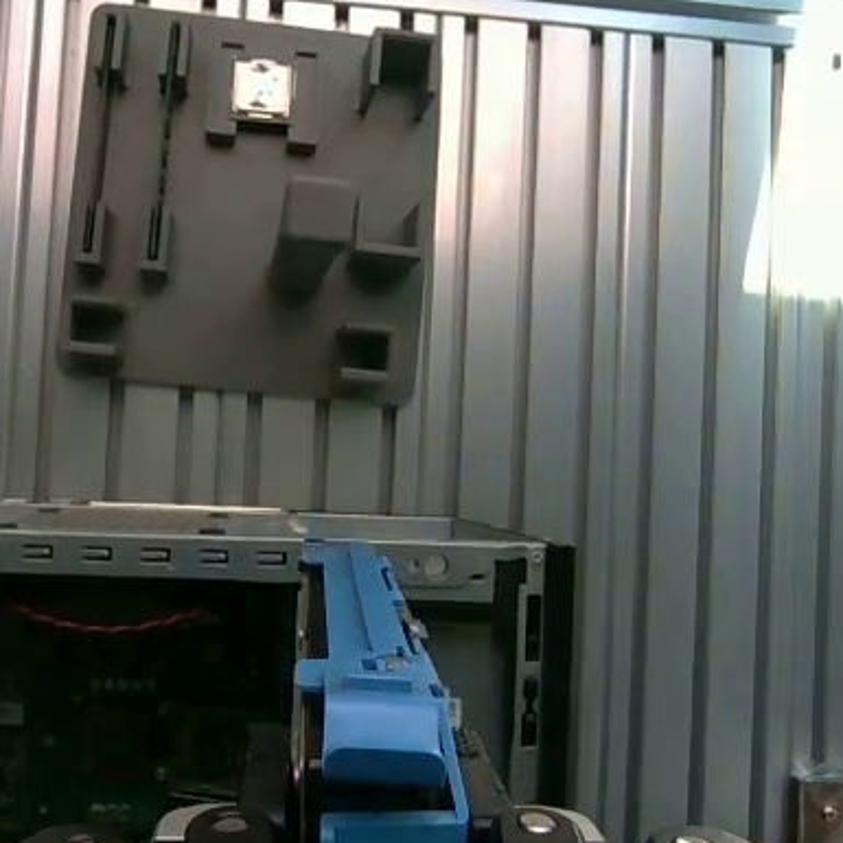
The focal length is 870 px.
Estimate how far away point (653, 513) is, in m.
0.527
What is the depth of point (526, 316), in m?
0.526
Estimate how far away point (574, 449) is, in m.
0.525
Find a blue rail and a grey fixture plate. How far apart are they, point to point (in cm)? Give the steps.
Blue rail: at (371, 703), depth ≈ 12.6 cm
Grey fixture plate: at (252, 198), depth ≈ 50.3 cm
Gap across the image ≈ 17.9 cm
Depth gap = 50.3 − 12.6 = 37.7 cm
Straight-line distance = √(gap across the image² + depth gap²) = √(17.9² + 37.7²) = 41.7 cm
